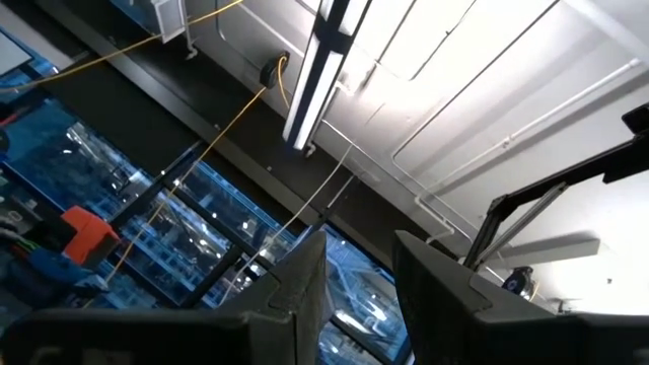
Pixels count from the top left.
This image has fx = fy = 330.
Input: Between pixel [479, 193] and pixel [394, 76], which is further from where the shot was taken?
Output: Pixel [479, 193].
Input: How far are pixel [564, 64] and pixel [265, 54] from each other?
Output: 2.56 metres.
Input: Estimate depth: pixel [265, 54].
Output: 3.35 metres.
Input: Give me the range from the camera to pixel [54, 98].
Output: 3.21 metres.
